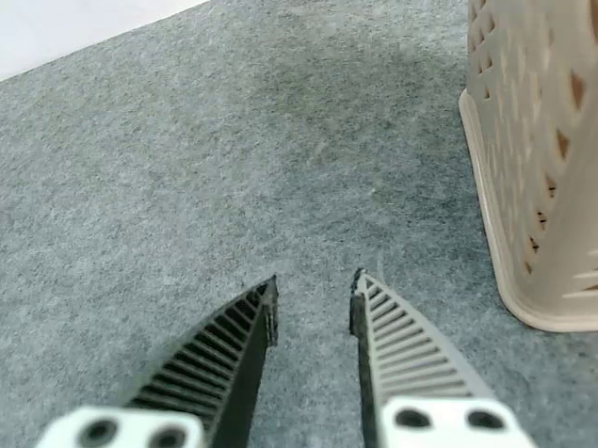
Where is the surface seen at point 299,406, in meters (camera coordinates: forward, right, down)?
(0.175, 0.000, 0.075)

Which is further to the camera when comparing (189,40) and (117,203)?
(189,40)

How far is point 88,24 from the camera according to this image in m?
0.407

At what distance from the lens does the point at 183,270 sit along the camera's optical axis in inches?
9.08

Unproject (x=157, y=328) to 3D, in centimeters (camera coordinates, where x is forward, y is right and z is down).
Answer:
(21.5, -7.1, 5.3)

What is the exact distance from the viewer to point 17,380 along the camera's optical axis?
0.732 ft

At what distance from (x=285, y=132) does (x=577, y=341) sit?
18.5cm

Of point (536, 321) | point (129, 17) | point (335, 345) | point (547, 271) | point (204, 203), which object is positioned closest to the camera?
point (547, 271)

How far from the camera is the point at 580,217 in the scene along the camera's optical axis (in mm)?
112

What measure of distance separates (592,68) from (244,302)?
10.0cm

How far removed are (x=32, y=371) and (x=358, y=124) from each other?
0.224 metres

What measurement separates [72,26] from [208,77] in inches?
7.33

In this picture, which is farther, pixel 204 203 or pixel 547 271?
pixel 204 203

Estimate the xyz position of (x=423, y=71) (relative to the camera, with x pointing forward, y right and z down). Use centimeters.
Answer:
(26.0, 7.6, -9.3)

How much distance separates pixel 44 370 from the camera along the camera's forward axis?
0.222m

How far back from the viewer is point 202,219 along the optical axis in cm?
24.7

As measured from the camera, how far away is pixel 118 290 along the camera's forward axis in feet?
0.775

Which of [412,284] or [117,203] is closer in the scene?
[412,284]

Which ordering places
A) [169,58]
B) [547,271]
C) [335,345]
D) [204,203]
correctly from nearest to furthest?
[547,271] < [335,345] < [204,203] < [169,58]

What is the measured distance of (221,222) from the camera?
0.241m

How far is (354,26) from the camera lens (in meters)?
0.306

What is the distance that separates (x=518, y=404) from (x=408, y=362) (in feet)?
0.284
